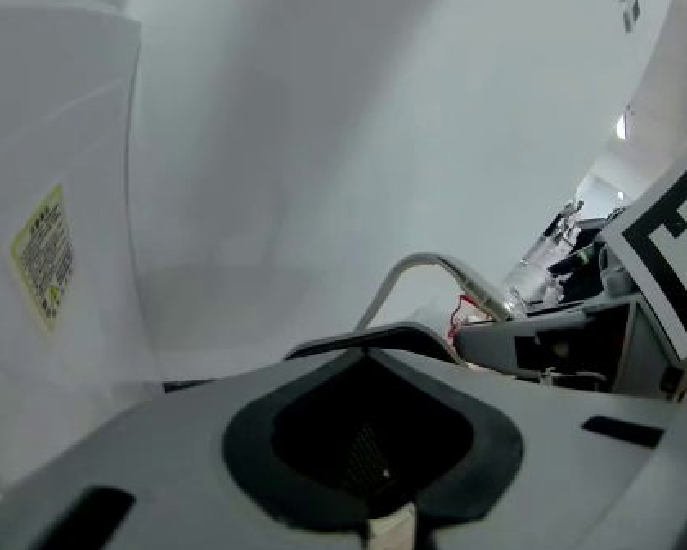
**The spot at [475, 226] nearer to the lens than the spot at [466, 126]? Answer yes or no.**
no

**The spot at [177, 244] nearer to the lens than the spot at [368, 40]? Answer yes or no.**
no

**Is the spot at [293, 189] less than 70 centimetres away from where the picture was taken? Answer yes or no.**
yes

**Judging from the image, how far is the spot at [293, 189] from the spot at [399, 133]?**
16.8 centimetres

